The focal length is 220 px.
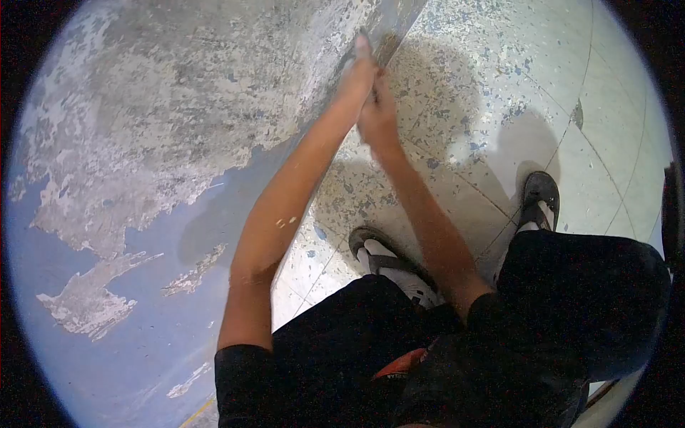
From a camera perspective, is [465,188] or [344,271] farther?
[344,271]

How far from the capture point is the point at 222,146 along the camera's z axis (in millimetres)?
220

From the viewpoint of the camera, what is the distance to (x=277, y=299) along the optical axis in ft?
2.643

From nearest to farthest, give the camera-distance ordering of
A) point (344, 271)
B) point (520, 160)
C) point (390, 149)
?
point (390, 149), point (520, 160), point (344, 271)

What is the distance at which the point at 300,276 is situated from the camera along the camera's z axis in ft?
2.311

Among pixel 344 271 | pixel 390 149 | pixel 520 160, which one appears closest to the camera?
pixel 390 149

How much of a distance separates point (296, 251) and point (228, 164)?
1.505 ft

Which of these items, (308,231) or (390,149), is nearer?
(390,149)

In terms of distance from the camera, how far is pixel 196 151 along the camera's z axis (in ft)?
0.620

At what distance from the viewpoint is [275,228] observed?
0.249 metres

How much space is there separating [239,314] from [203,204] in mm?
145

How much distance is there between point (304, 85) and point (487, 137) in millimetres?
369

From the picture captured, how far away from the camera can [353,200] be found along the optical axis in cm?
54.2

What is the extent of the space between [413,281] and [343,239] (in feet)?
0.702

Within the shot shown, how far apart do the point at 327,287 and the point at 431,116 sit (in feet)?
1.829

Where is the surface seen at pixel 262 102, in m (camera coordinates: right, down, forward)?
(-0.100, -0.141, 0.228)

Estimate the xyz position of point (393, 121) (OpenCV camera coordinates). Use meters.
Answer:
(0.071, -0.138, 0.285)

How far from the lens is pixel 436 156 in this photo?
42.8 centimetres

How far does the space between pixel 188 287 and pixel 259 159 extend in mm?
256

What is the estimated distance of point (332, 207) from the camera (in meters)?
0.572

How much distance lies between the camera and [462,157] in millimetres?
403

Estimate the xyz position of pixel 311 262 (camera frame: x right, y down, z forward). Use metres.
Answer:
(-0.098, 0.135, 0.661)
